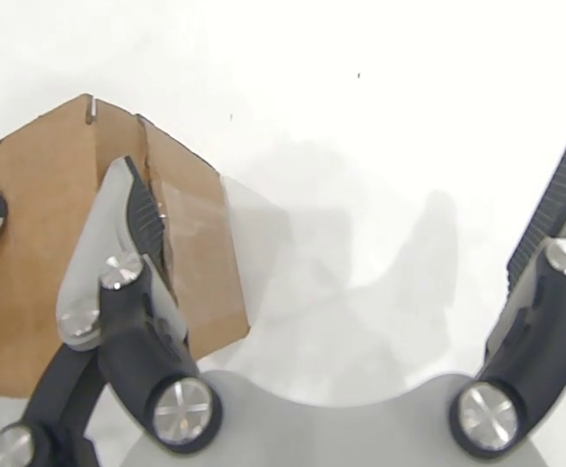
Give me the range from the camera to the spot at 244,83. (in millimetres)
I'd estimate 227 millimetres.

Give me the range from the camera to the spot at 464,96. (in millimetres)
I'd estimate 215 millimetres.

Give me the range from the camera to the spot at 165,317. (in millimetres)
I'd estimate 91 millimetres.

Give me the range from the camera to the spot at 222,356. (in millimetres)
I'd estimate 210 millimetres.

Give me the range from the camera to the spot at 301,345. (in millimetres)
I'd estimate 207 millimetres.

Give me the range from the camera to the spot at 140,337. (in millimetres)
I'd estimate 80 millimetres.

